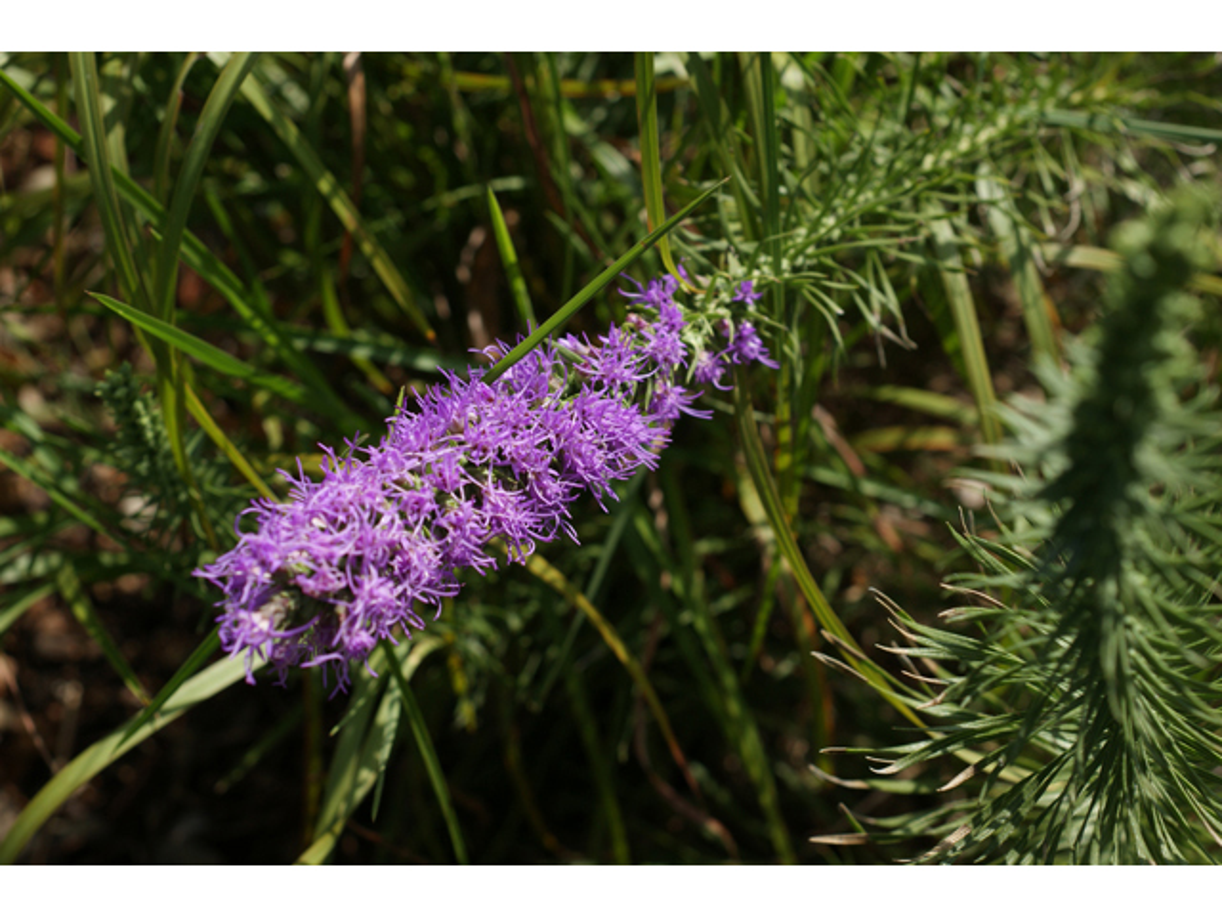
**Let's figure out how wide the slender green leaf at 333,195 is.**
That'd be about 0.2 inches.

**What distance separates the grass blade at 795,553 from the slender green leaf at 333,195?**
I'd say 6.3 inches.

